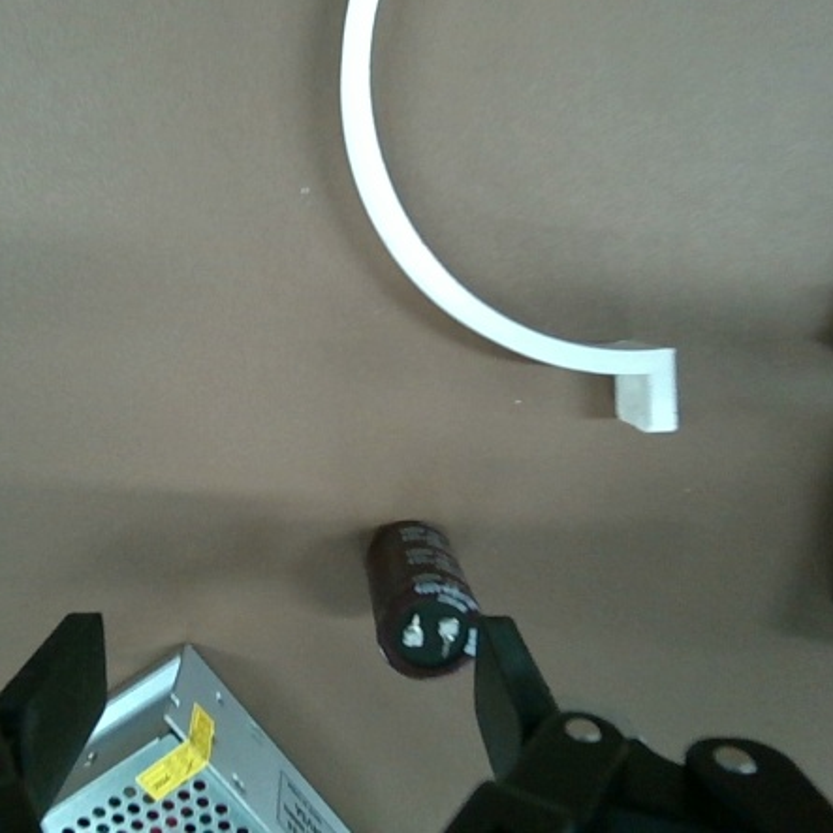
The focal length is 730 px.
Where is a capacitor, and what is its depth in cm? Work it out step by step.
Location: (422, 597)
Endpoints: (373, 606), (470, 591)
Apparent span = sqrt((470 - 373)**2 + (606 - 591)**2) = 98 px
True span ~ 2.7 cm
Distance from the camera = focal length * true span / apparent span = 730 * 2.7 / 98 = 20.1 cm
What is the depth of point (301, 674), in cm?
25.3
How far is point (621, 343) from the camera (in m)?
0.23
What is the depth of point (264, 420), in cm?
23.3
